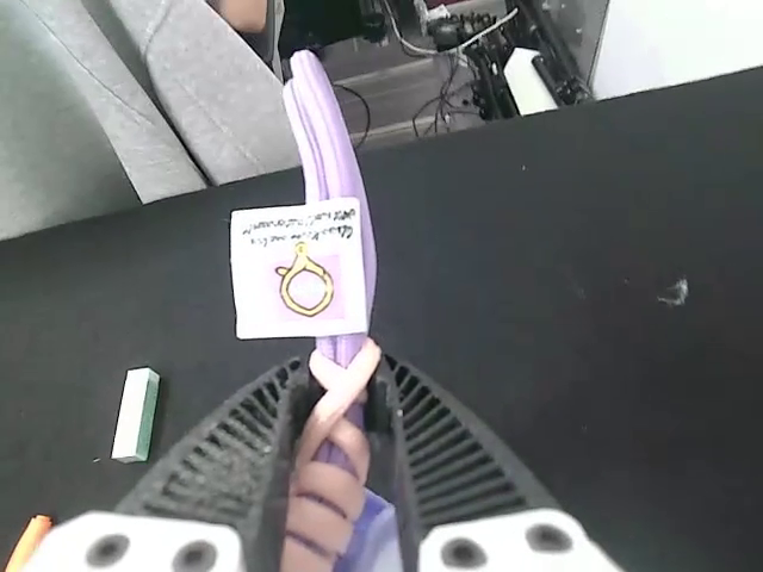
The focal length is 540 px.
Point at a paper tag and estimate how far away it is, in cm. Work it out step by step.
Position in the image: (295, 255)
Endpoints: (233, 274), (362, 264)
Span in the image = sqrt((362 - 233)^2 + (274 - 264)^2) = 129 px
Physical span: about 3.0 cm
Distance from the camera = focal length * physical span / span in the image = 540 * 3.0 / 129 = 12.6 cm
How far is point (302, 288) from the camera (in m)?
0.122
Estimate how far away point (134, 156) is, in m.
0.493
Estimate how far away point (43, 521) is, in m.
0.356
